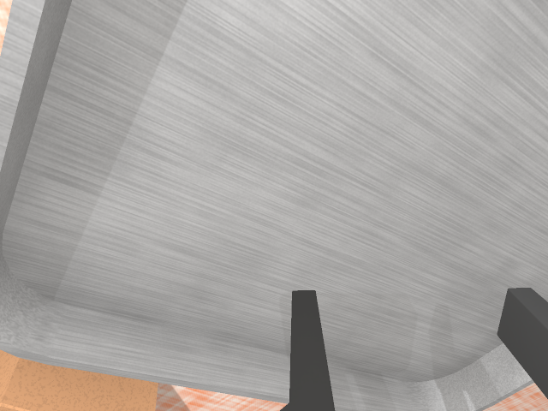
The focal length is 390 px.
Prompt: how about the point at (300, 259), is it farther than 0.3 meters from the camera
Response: no

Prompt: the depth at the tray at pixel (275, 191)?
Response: about 0.163 meters

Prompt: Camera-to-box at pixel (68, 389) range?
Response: about 0.192 meters

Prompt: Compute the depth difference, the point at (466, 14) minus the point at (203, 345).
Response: about -0.090 meters

